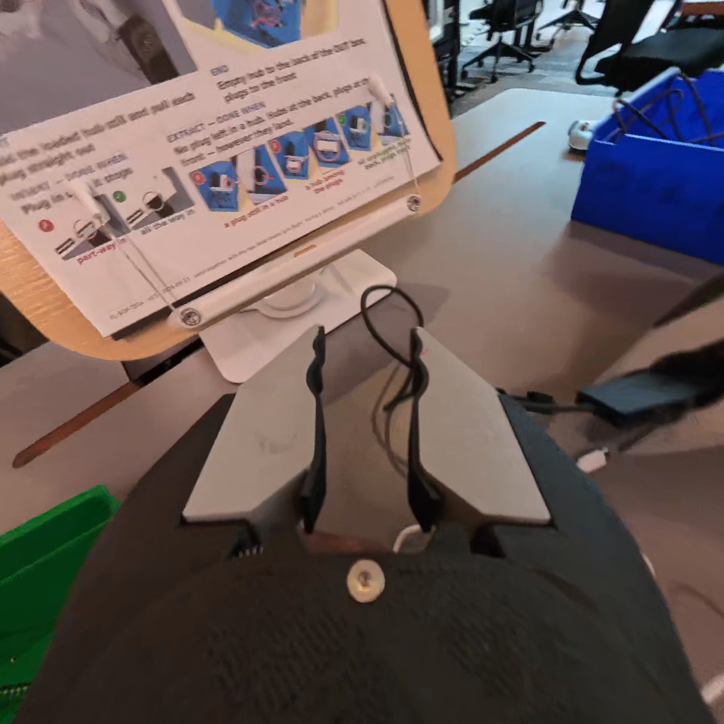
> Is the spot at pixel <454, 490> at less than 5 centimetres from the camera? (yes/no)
no
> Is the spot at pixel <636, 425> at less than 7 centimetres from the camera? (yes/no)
no
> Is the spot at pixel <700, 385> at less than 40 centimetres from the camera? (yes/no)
yes
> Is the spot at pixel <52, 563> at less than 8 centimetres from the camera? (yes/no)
no
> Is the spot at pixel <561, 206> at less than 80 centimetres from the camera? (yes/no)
yes
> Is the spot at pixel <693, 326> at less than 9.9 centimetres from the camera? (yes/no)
no
